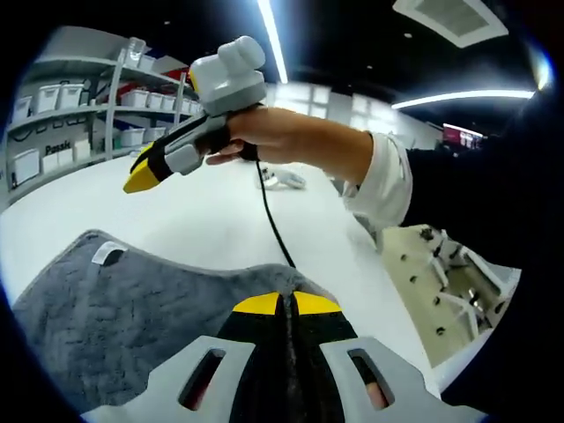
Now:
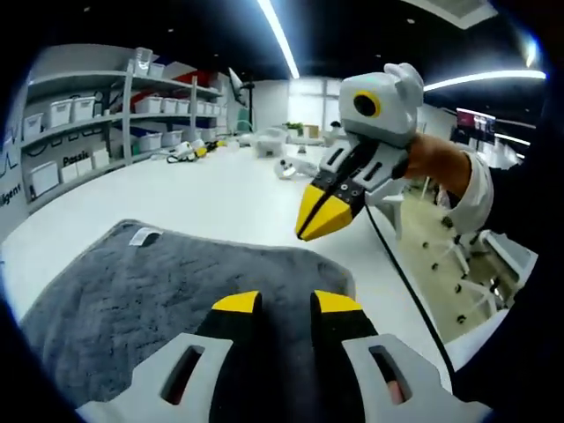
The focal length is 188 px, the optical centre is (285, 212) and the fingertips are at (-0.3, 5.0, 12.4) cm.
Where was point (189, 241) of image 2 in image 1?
[155, 264]
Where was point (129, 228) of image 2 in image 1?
[93, 240]
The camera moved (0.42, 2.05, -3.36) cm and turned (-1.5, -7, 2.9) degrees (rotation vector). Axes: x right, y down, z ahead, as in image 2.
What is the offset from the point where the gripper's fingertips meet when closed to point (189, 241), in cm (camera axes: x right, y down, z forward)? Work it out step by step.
In image 1: (155, 264)
Lens distortion: too large to triangulate
Depth by eye ≈ 20.5 cm
Right of the camera ≈ -11.5 cm
Down from the camera ≈ 3.5 cm
Offset = (right, down, depth) − fingertips = (-11.5, 3.5, 20.5) − (-0.3, 5.0, 12.4) = (-11.2, -1.5, 8.1) cm
Would the fingertips close on that exact spot? no
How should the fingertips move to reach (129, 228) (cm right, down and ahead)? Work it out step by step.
In image 1: (93, 240)
Lens distortion: too large to triangulate
Depth by eye ≈ 20.5 cm
Right of the camera ≈ -23.0 cm
Down from the camera ≈ 2.5 cm
Offset = (right, down, depth) − fingertips = (-23.0, 2.5, 20.5) − (-0.3, 5.0, 12.4) = (-22.7, -2.5, 8.1) cm
Would the fingertips close on that exact spot? no
